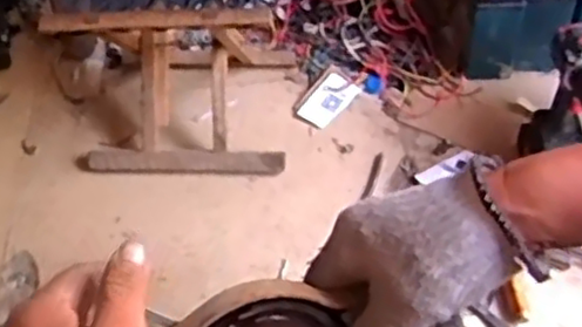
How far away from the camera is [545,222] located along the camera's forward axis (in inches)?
16.42

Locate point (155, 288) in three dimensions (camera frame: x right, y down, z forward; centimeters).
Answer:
(-18.3, 16.7, 103.3)

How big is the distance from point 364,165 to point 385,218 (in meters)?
0.743

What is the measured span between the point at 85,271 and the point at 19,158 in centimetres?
84.8

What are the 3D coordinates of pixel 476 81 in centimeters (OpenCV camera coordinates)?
(30.2, -13.6, 126.4)

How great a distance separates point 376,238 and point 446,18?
98.0 cm

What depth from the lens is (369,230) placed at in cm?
44.2

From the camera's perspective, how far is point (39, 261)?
1083 millimetres

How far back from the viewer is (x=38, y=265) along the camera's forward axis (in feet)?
3.541

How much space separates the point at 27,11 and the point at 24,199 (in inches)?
18.99

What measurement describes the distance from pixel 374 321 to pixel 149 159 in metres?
0.790

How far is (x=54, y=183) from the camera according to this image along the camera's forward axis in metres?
1.160

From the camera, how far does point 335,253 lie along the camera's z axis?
45.9 centimetres

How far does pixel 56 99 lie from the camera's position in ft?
4.189

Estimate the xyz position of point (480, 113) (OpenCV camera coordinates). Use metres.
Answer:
(0.299, -0.082, 1.234)

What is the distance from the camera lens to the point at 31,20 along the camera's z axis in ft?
4.607

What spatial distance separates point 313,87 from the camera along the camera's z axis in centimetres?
125.8
